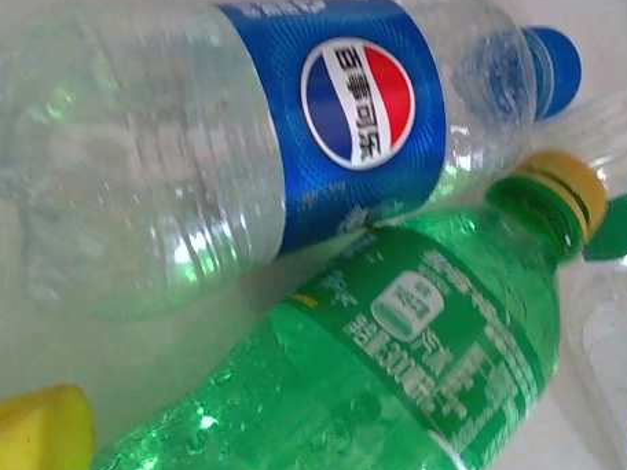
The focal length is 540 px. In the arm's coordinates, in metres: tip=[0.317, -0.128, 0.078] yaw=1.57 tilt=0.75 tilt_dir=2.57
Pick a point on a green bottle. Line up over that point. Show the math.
Green bottle: pixel (391, 389)
Going straight down, the gripper lands at: (351, 408)
Gap right in the image: about 0.008 m
Gap up in the image: about 0.003 m
Image right, in the arm's axes = (cos(yaw), sin(yaw)) = (cos(1.57), sin(1.57)) = (0.001, 1.000)
Image up, in the arm's axes = (-sin(yaw), cos(yaw)) = (-1.000, 0.001)
Move = gap right * image right + gap up * image up = 0.008 * (0.001, 1.000) + 0.003 * (-1.000, 0.001) = (-0.003, 0.008) m
Target = tip + move = (0.317, -0.128) + (-0.003, 0.008) = (0.314, -0.120) m
Distance to move = sqrt((-0.003)^2 + 0.008^2) = 0.009 m
Lined up to begin with (within 0.02 m)? 0.009 < 0.02, so yes
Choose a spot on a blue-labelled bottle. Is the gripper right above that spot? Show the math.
Blue-labelled bottle: pixel (322, 128)
Going straight down, the gripper lands at: (351, 408)
Gap right in the image: about -0.005 m
Gap up in the image: about 0.052 m
Image right, in the arm's axes = (cos(yaw), sin(yaw)) = (cos(1.57), sin(1.57)) = (0.001, 1.000)
Image up, in the arm's axes = (-sin(yaw), cos(yaw)) = (-1.000, 0.001)
Move = gap right * image right + gap up * image up = -0.005 * (0.001, 1.000) + 0.052 * (-1.000, 0.001) = (-0.052, -0.005) m
Target = tip + move = (0.317, -0.128) + (-0.052, -0.005) = (0.265, -0.133) m
Distance to move = sqrt((-0.052)^2 + (-0.005)^2) = 0.052 m
Lined up (within 0.02 m)? 0.052 >= 0.02, so no
